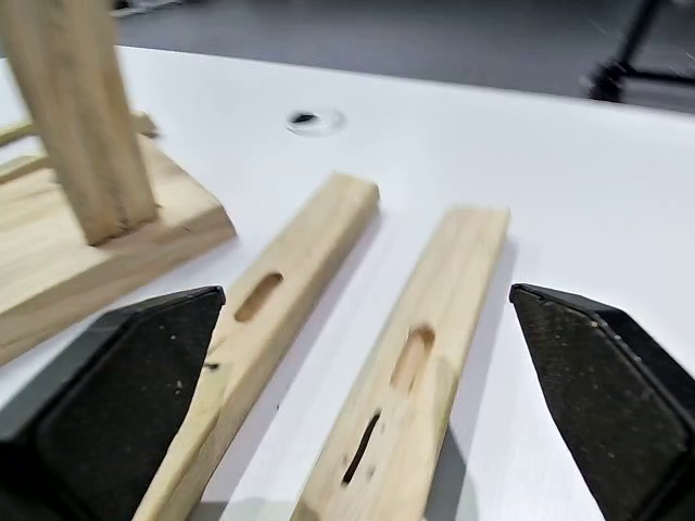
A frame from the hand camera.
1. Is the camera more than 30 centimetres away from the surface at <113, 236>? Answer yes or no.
No
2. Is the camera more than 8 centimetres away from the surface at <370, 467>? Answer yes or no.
Yes
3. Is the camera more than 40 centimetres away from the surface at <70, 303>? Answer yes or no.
No
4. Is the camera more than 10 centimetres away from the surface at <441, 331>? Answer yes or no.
Yes
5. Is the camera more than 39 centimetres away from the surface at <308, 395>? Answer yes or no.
No
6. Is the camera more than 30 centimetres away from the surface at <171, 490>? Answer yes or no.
No
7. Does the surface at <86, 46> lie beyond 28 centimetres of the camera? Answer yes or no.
No
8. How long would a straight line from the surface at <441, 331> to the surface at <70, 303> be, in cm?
Approx. 20.4 centimetres
